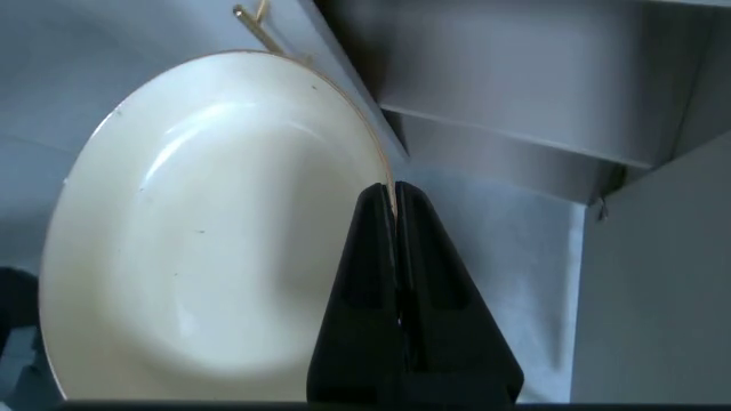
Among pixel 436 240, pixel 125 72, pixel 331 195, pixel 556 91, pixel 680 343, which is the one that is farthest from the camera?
pixel 125 72

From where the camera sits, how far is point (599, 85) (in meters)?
0.462

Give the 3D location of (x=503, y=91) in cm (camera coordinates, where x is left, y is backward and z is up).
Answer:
(-18.6, -49.7, 15.1)

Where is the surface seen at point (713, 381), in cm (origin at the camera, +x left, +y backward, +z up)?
(-23.7, -25.3, -12.0)

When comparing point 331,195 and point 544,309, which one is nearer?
point 331,195

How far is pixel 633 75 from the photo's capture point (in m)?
0.452

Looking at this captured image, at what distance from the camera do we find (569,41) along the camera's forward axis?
19.00 inches

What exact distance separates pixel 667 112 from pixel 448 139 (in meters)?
0.398

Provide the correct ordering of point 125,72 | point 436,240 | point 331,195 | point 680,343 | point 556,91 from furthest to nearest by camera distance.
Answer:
point 125,72 > point 556,91 > point 680,343 > point 331,195 > point 436,240

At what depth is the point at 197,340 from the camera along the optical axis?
0.154 m

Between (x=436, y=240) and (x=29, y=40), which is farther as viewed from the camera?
(x=29, y=40)

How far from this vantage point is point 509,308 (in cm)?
83.0

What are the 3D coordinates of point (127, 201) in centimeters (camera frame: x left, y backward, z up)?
(10.4, -16.3, 0.2)

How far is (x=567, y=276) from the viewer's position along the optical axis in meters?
0.801

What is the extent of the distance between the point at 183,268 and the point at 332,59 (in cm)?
33.0

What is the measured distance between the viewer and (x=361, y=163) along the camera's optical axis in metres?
0.136

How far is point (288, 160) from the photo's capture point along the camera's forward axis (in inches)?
5.99

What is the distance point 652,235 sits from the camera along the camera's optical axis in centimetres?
37.1

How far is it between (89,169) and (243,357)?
100mm

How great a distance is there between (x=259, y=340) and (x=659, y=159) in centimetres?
48.4

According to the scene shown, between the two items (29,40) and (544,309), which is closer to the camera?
(29,40)

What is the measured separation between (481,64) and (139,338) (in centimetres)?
50.5

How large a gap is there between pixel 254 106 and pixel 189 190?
47 mm
